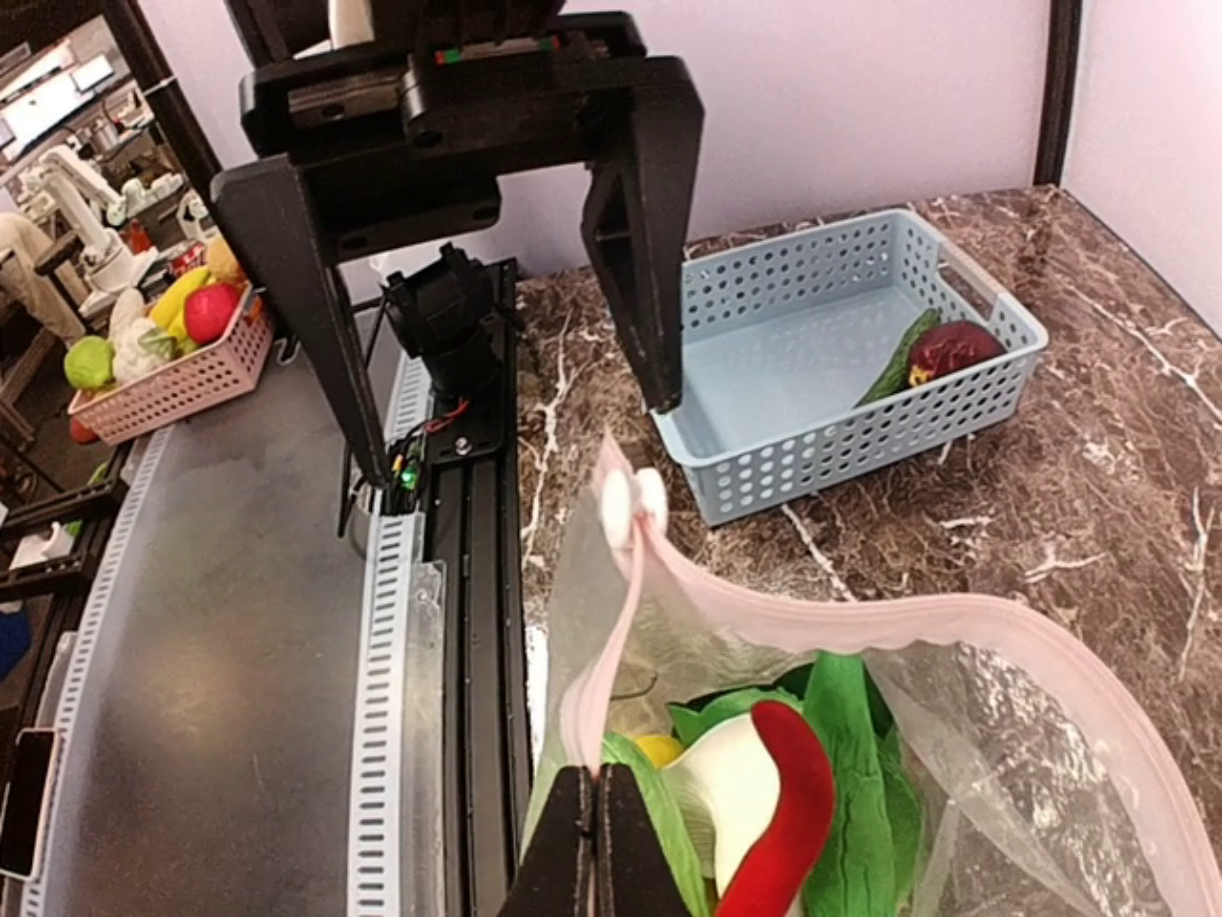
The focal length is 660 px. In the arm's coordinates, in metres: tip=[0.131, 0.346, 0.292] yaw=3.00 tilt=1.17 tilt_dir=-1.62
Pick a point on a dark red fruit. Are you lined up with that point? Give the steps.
Dark red fruit: pixel (951, 350)
Spot straight below the gripper: (702, 889)
Gap right in the image ≈ 0.216 m
Gap up in the image ≈ 0.311 m
Image right, in the arm's axes = (cos(yaw), sin(yaw)) = (cos(3.00), sin(3.00)) = (-0.990, 0.141)
Image up, in the arm's axes = (-sin(yaw), cos(yaw)) = (-0.141, -0.990)
Move = gap right · image right + gap up · image up = 0.216 · (-0.990, 0.141) + 0.311 · (-0.141, -0.990) = (-0.258, -0.277) m
Target = tip + move = (0.131, 0.346) + (-0.258, -0.277) = (-0.127, 0.069) m
Distance to move = √((-0.258)² + (-0.277)²) = 0.379 m
Lined up (within 0.02 m)? 0.379 ≥ 0.02, so no
